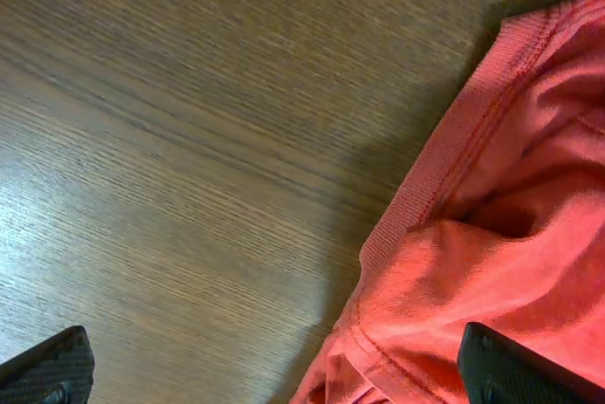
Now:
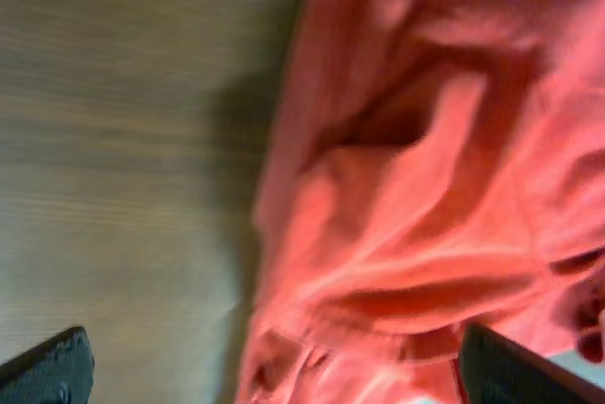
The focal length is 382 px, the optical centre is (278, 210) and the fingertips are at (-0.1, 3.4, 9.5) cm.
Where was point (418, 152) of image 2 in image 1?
[526, 248]
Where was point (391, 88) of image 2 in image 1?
[517, 183]
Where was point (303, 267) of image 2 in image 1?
[386, 310]
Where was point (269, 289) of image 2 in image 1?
[349, 318]
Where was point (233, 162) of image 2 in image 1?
[359, 204]
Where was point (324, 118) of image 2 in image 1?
[447, 192]
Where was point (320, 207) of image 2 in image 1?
[418, 264]
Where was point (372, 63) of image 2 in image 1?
[506, 157]
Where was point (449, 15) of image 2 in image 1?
[599, 135]
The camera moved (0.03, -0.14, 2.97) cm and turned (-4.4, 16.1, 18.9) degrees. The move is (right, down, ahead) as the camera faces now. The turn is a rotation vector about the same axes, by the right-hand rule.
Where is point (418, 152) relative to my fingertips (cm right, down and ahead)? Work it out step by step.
Match in image 1: (526, 248)
Lens distortion: small, but there's too little parallax to triangulate reliably
Depth ≈ 14.1 cm
Right of the camera = (x − centre x) × depth ÷ focal length = (418 − 278) × 14.1 ÷ 382 = 5.2 cm
Down from the camera = (y − centre y) × depth ÷ focal length = (152 − 210) × 14.1 ÷ 382 = -2.1 cm
From the fingertips = (right, down, depth) − fingertips = (5.2, -2.1, 14.1) − (-0.1, 3.4, 9.5) = (5.3, -5.5, 4.6) cm
Between the fingers? no
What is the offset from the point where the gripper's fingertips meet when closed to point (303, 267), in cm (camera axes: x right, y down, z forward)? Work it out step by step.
Match in image 1: (386, 310)
Lens distortion: small
Without the rotation = (386, 310) rotated by (4.4, -16.1, -18.9) degrees = (297, 255)
Parallax in y = 255 − 267 = -12 px
Pixels from centre = 255 − 210 = 45 px
Depth = (focal length × move down − pixels from centre × move ahead) ÷ parallax = (382 × (-0.14) − 45 × 2.97) ÷ (-12) = (-53.48 − 133.65) ÷ (-12) = -187.13 ÷ (-12) = 15.6 cm
Right of the camera = (x − centre x) × depth ÷ focal length = (303 − 278) × 15.6 ÷ 382 = 1.0 cm
Down from the camera = (y − centre y) × depth ÷ focal length = (267 − 210) × 15.6 ÷ 382 = 2.3 cm
From the fingertips = (right, down, depth) − fingertips = (1.0, 2.3, 15.6) − (-0.1, 3.4, 9.5) = (1.1, -1.1, 6.1) cm
Between the fingers? no
